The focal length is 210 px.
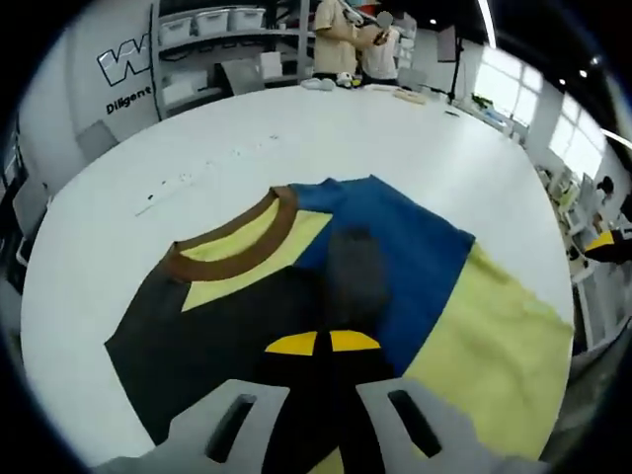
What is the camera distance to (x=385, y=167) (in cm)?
28.5

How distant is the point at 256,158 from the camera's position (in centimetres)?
28.4

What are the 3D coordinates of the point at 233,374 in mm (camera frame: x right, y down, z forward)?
(-53, 84, 100)

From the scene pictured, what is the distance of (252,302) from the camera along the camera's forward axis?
0.450 ft

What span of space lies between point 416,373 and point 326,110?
1.905ft

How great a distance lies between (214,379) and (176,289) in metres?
0.079

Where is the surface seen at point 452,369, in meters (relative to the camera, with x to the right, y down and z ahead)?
(0.097, 0.097, 0.108)

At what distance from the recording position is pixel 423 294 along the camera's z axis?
0.486 ft

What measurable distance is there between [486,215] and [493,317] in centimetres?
16.5

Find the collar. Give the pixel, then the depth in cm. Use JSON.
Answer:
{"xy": [232, 247], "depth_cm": 16.9}

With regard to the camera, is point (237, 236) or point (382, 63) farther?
point (382, 63)

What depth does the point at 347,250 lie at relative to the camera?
0.154 meters

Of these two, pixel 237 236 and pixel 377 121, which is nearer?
pixel 237 236

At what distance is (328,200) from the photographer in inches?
8.47

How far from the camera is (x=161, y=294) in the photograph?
130 mm

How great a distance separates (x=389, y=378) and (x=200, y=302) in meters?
0.134

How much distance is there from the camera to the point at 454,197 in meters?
0.252

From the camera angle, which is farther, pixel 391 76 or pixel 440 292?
pixel 391 76
